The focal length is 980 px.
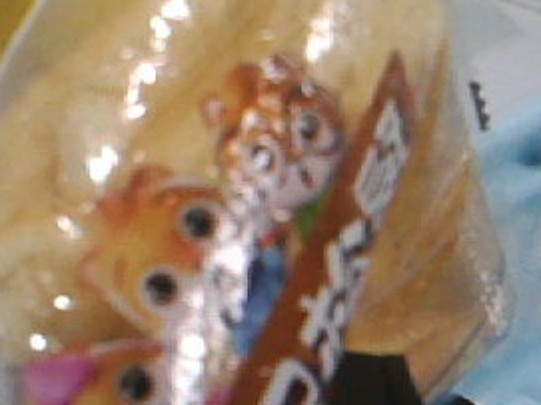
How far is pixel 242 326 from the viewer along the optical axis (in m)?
0.086

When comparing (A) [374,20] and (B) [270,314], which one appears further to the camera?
(A) [374,20]

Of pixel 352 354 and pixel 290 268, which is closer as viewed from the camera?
pixel 290 268

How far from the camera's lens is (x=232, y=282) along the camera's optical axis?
0.088 metres

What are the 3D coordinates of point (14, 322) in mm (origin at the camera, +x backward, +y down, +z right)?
(-88, 11, -23)

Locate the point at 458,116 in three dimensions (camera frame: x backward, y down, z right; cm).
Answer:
(-12.6, -1.1, 2.4)

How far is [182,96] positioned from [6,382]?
0.033 metres

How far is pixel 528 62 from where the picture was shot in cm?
50.6

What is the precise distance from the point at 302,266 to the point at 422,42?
3.7 cm

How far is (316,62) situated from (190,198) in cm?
2.2

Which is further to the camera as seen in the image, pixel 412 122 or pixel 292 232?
pixel 412 122

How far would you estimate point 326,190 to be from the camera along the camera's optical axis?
96 mm

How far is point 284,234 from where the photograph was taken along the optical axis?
0.300ft

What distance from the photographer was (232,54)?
103 millimetres

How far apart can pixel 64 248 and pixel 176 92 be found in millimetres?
20

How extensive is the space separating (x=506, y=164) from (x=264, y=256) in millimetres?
189

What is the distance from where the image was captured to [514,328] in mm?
380

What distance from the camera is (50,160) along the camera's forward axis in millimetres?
98

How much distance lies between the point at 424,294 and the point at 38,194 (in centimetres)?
5.9

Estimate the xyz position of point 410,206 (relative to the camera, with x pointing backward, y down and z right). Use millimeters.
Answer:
(-123, 0, 17)

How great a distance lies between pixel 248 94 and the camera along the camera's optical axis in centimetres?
9.9
